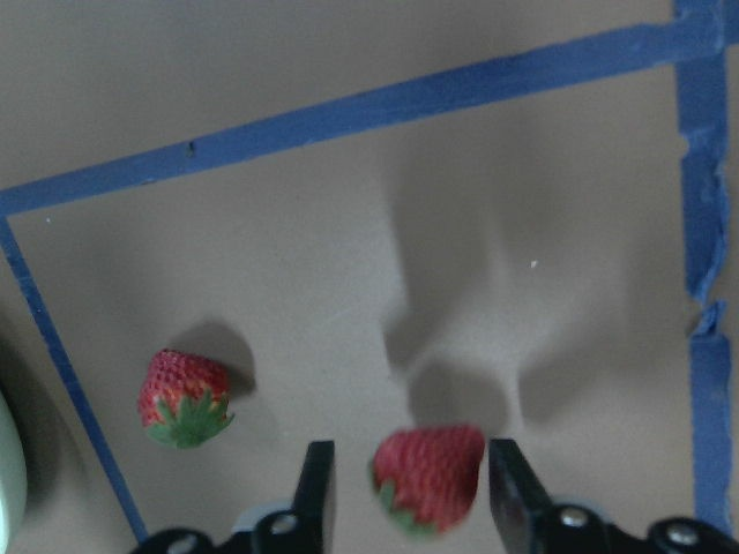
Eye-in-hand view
how far is the point at 286,170 from the point at 299,501 in real life
Give it in centimetres. Just the number.
9.2

What's the depth of the point at 425,435 in this frame? Give it in centimetres. Just the number.
14.4

What's the camera depth reading for the point at 477,23? Give it in centimetres. Just the number.
12.9

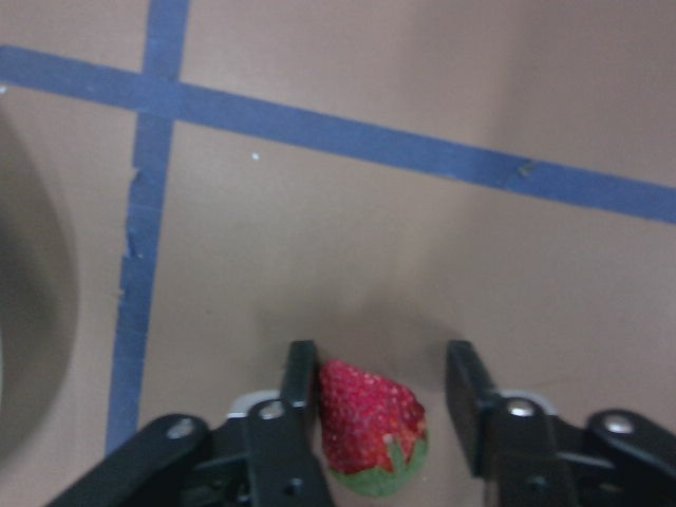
how far is the point at 124,35 from the point at 557,405 in real life
Give it in centimetres. Just the number.
16.4

What's the depth of the point at 404,195 in this frame? Give it in centimetres. Just the number.
13.6

What's the camera depth reading for the point at 494,229? Give it in centimetres. Just the number.
13.9

